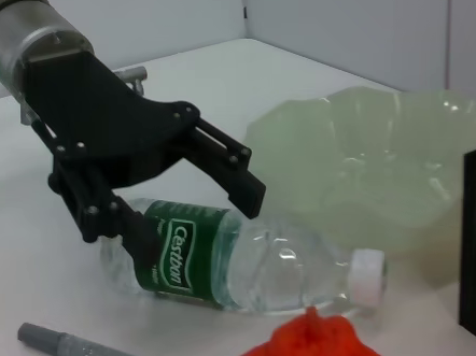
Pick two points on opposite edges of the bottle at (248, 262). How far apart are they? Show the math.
Actual size: about 17.7 cm
Edge pixels: (103, 243), (385, 280)
Size in the image = sqrt((385 - 103)^2 + (280 - 243)^2) = 284 px
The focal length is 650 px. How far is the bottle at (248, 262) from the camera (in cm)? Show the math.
Depth = focal length * actual size / size in the image = 650 * 17.7 / 284 = 40.5 cm
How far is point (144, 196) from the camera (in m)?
0.575
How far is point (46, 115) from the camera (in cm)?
34.5
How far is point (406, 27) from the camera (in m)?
0.691
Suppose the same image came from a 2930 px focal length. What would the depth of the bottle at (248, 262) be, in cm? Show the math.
Depth = focal length * actual size / size in the image = 2930 * 17.7 / 284 = 182.6 cm
